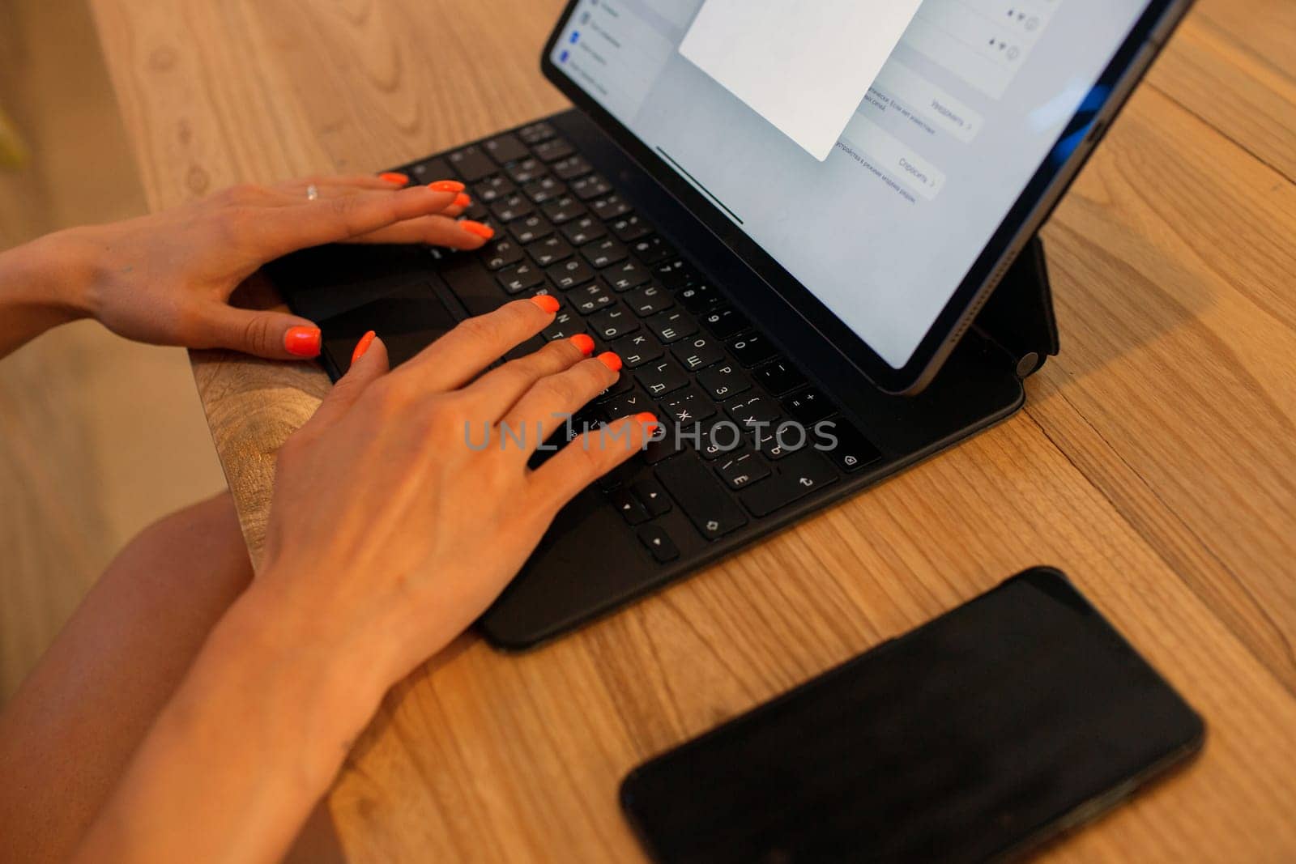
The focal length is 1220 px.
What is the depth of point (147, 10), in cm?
66.2
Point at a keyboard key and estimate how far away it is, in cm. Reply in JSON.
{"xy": [790, 483], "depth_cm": 42.2}
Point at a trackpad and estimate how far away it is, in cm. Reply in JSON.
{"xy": [390, 324], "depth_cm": 48.6}
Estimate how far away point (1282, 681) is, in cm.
38.1
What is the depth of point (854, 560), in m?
0.412
